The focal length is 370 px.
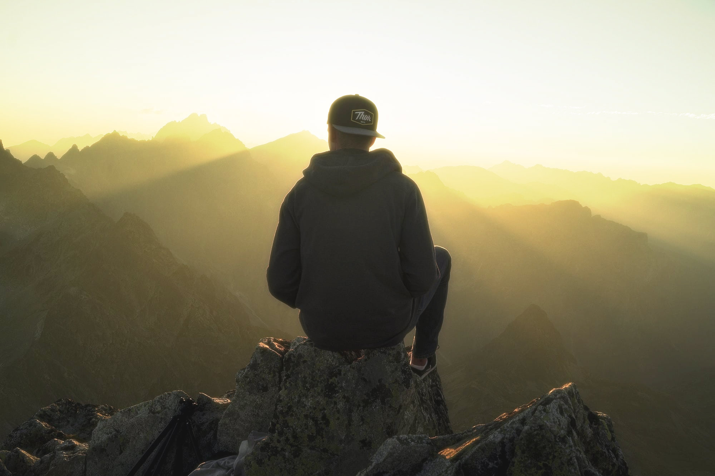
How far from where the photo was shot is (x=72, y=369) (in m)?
54.4

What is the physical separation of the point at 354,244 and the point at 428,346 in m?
2.03

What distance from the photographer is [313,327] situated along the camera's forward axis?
3.39 m

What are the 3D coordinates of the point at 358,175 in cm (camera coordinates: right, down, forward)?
(1, -50, 293)

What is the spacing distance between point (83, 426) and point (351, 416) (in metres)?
8.16

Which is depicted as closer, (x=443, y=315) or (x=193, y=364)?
(x=443, y=315)

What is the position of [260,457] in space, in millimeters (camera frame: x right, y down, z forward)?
(-1031, 2339, 3906)

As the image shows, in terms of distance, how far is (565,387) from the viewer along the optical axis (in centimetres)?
362

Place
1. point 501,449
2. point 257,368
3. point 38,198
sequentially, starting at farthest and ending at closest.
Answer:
point 38,198 → point 257,368 → point 501,449

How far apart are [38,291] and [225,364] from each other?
1345 inches

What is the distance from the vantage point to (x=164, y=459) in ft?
14.9

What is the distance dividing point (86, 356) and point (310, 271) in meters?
70.1

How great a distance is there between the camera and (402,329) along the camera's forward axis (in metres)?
3.55

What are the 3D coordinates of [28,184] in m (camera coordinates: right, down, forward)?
(-68.72, -11.21, 76.62)

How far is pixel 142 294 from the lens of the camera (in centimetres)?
6744

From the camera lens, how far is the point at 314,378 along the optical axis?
160 inches

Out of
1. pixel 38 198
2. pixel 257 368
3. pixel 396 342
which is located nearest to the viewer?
pixel 396 342

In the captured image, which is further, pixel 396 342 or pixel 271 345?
pixel 271 345

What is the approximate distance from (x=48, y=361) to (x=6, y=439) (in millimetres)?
60160

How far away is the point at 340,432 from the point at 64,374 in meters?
66.8

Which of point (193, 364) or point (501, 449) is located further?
point (193, 364)

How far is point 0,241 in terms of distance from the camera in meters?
71.8

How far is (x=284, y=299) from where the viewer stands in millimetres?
3432
